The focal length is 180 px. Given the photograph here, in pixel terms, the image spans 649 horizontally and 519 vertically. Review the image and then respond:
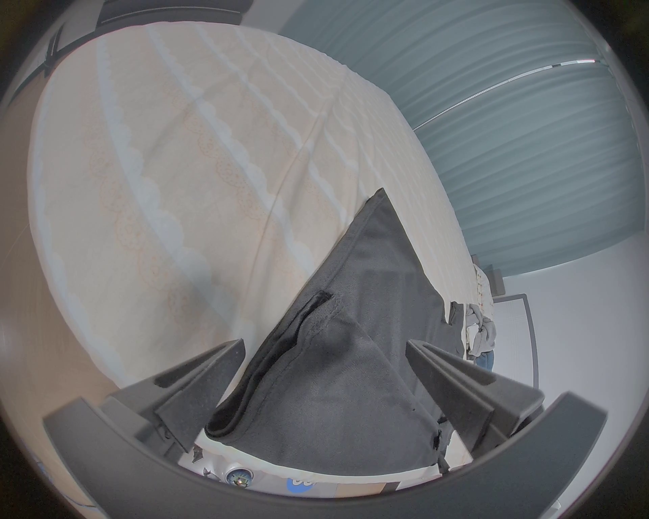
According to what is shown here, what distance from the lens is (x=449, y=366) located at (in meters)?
0.057

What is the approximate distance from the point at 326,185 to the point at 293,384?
183mm

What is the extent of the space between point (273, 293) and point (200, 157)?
11.4 centimetres

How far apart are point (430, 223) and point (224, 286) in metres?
0.505

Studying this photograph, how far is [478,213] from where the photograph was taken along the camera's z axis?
1.226m

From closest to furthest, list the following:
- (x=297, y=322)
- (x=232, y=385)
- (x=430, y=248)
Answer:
(x=232, y=385)
(x=297, y=322)
(x=430, y=248)

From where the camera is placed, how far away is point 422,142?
44.43 inches

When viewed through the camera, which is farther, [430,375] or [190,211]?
[190,211]

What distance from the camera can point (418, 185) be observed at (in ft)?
1.492

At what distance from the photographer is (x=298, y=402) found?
96 mm

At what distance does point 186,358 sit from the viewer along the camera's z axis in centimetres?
7.5

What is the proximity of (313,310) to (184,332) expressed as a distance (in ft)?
0.287

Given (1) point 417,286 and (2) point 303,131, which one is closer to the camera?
(2) point 303,131

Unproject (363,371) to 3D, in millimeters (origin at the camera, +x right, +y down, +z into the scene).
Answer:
(36, 98, 136)

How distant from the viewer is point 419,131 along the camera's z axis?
1.082 m

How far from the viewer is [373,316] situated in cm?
17.2

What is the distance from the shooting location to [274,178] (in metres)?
0.140

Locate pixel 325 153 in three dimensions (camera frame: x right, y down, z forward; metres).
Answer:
(0.003, -0.130, 0.195)

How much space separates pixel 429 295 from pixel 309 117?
335mm

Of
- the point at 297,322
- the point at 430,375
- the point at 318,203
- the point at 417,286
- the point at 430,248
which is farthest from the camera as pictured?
the point at 430,248

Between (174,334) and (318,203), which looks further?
(318,203)

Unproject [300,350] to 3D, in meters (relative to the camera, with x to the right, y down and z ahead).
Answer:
(-0.015, 0.059, 0.106)

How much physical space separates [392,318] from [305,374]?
0.129 m
